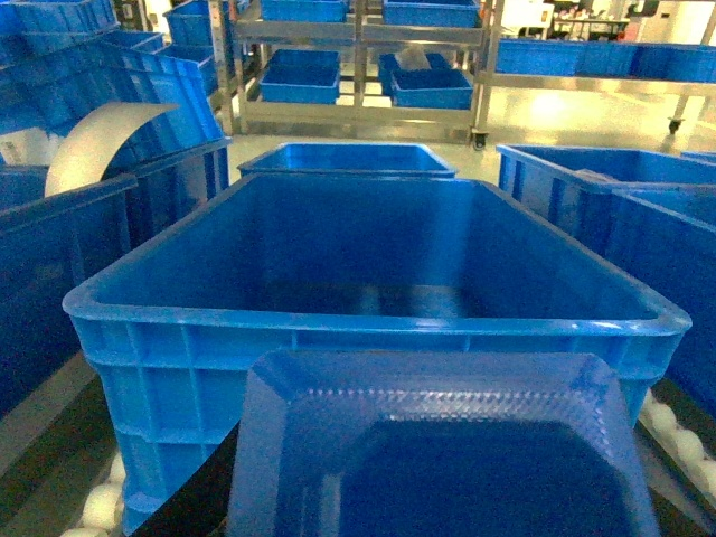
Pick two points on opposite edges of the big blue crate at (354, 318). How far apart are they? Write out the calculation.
Physical span ≈ 31.4 cm
Edge pixels: (100, 374), (605, 263)
Span in pixels = √((605 − 100)² + (374 − 263)²) = 517 px
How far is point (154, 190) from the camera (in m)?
0.66
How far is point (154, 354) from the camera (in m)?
0.22
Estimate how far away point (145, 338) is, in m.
0.22
